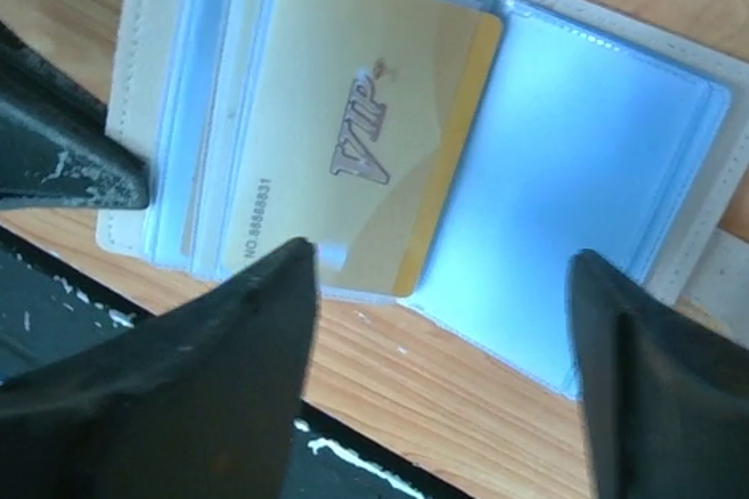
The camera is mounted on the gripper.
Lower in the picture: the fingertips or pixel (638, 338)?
In the picture, pixel (638, 338) appears lower than the fingertips.

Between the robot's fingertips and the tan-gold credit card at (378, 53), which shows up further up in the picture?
In the picture, the tan-gold credit card at (378, 53) appears further up.

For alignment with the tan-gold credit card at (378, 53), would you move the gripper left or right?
Looks like left.

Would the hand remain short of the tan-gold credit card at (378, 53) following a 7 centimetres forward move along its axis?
no

